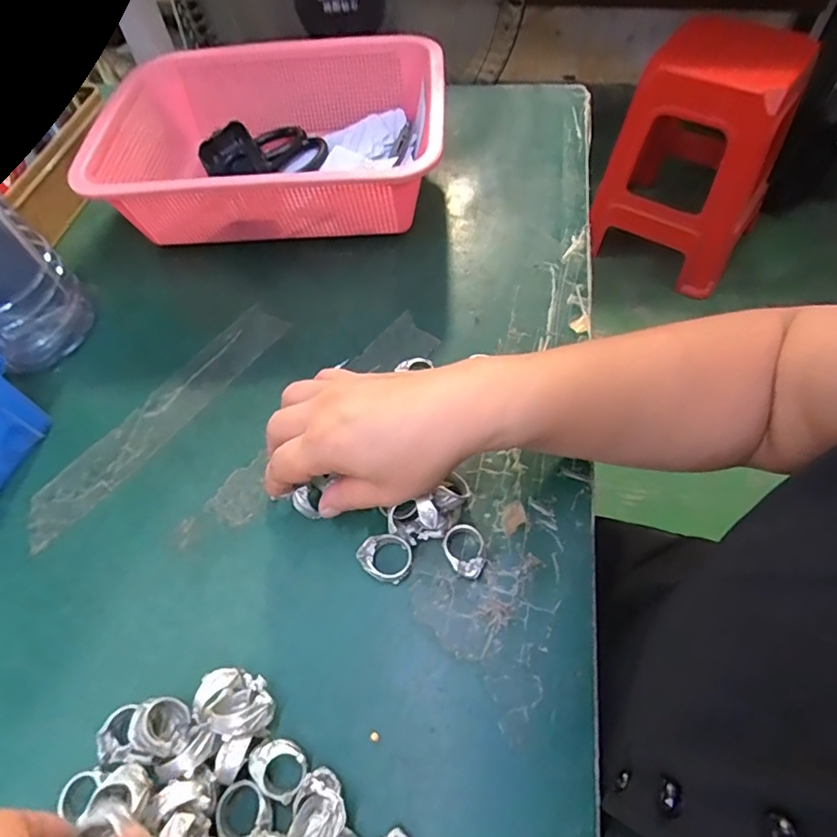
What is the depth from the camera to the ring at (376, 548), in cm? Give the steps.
Opposite edges: (356, 556), (413, 556)
True size across the line of sight: about 3.4 cm
Size in the image = 413 - 356 = 57 px
Focal length: about 520 px
Distance = focal length * true size / size in the image = 520 * 3.4 / 57 = 31.0 cm
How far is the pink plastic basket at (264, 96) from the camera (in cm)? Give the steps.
Opposite edges: (72, 160), (444, 143)
True size across the line of sight: about 34.6 cm
Size in the image = sqrt((444 - 72)^2 + (160 - 143)^2) = 372 px
Distance = focal length * true size / size in the image = 520 * 34.6 / 372 = 48.4 cm
